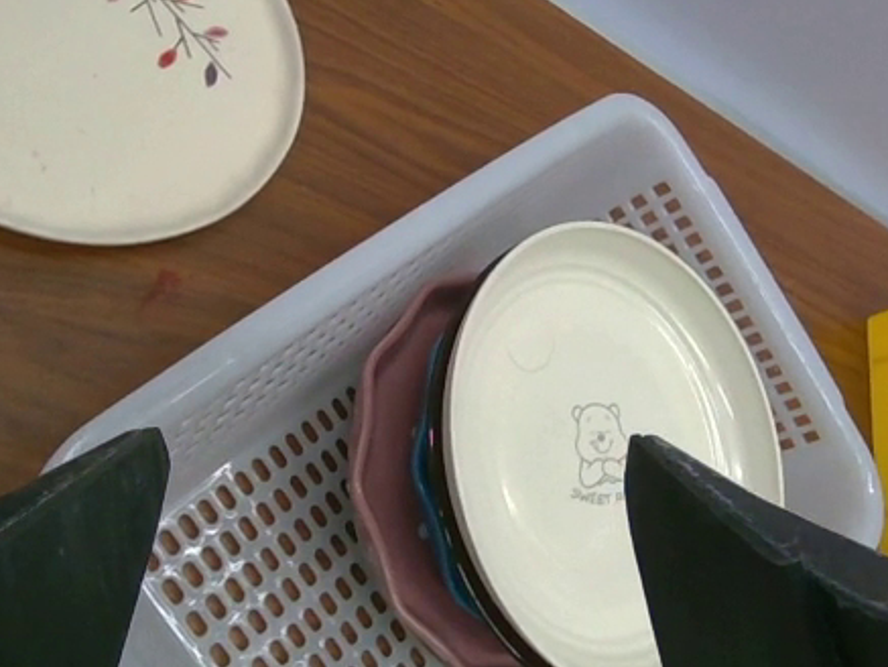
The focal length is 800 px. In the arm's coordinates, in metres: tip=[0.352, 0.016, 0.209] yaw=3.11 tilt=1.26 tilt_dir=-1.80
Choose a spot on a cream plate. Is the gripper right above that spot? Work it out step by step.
Cream plate: pixel (596, 342)
Spot straight below the gripper: (140, 535)
Offset right in the image ≈ 0.171 m
Offset up in the image ≈ 0.087 m
Image right, in the arm's axes = (cos(yaw), sin(yaw)) = (cos(3.11), sin(3.11)) = (-1.000, 0.032)
Image up, in the arm's axes = (-sin(yaw), cos(yaw)) = (-0.032, -1.000)
Move = offset right × image right + offset up × image up = 0.171 × (-1.000, 0.032) + 0.087 × (-0.032, -1.000) = (-0.174, -0.082) m
New position = tip + move = (0.352, 0.016) + (-0.174, -0.082) = (0.178, -0.066) m
Length of the move = √((-0.174)² + (-0.082)²) = 0.192 m
Lined up (within 0.02 m)? 0.192 ≥ 0.02, so no
